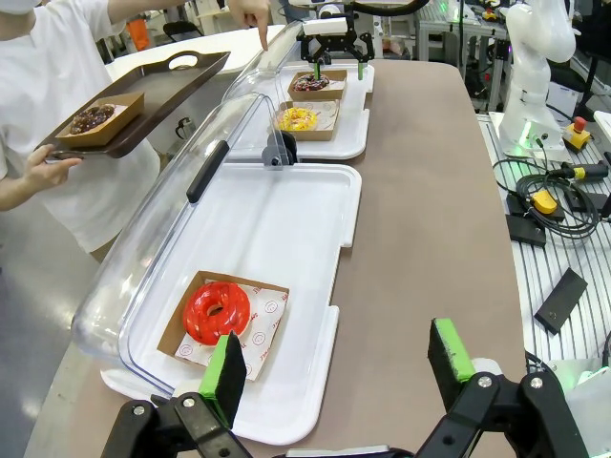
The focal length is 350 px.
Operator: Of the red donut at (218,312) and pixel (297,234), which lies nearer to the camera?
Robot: the red donut at (218,312)
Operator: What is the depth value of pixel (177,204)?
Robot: 0.333 m
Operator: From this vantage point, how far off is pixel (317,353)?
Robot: 0.388 m
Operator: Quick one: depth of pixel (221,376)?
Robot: 0.114 m
